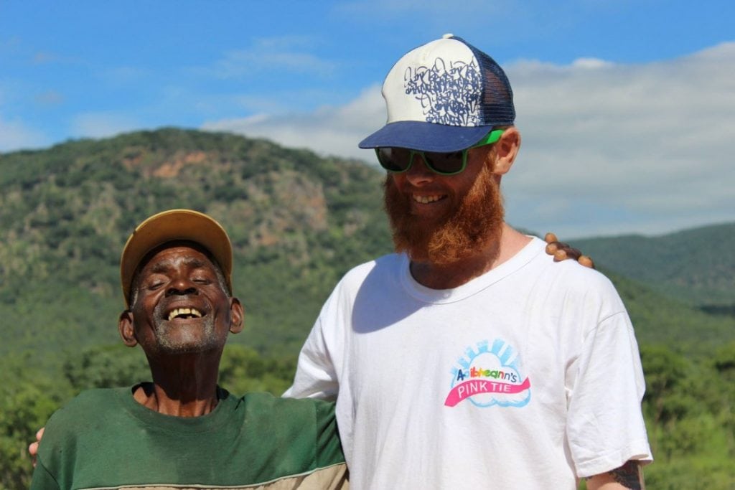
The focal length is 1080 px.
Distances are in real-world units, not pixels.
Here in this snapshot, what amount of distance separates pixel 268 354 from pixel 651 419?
66.2 feet

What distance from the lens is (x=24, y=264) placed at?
75.8 m

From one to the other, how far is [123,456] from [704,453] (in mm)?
22354

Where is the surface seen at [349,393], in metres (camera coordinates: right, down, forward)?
(-0.06, 0.45, 3.27)

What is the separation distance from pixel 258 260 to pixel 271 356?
142ft

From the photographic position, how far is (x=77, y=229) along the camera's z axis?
7850 centimetres

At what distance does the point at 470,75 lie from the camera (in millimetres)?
3064

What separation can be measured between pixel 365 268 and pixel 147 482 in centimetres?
96

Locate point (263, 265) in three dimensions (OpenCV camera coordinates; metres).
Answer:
(-7.57, 1.47, 78.94)

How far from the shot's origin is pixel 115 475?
2938 mm

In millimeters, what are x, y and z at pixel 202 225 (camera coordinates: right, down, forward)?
(-502, -59, 3281)

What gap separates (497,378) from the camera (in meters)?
2.90

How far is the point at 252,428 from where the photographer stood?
316 cm

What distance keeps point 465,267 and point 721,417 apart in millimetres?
24851

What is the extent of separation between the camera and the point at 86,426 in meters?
3.01

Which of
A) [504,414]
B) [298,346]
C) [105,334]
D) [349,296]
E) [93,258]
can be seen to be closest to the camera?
[504,414]

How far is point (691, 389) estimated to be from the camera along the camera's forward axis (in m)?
26.8

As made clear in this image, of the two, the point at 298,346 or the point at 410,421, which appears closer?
the point at 410,421

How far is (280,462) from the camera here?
3.16 meters

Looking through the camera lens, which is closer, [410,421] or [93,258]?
[410,421]

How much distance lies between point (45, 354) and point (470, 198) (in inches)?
1816

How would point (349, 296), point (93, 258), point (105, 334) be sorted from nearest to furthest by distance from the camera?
point (349, 296) → point (105, 334) → point (93, 258)
